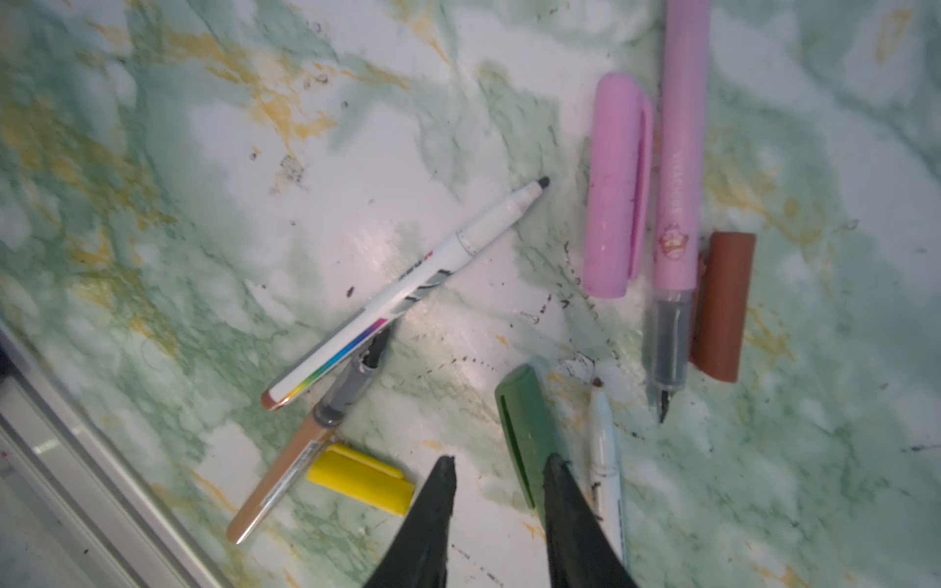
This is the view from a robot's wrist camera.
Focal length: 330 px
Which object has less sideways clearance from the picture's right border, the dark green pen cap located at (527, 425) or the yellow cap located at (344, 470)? the dark green pen cap
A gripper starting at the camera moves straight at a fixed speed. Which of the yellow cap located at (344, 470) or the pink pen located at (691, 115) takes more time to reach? the yellow cap
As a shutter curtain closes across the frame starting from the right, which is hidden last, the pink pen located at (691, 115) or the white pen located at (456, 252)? the white pen
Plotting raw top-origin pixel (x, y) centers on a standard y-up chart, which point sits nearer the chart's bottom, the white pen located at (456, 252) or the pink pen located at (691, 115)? the pink pen
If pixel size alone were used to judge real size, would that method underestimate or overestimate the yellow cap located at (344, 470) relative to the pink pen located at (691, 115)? underestimate
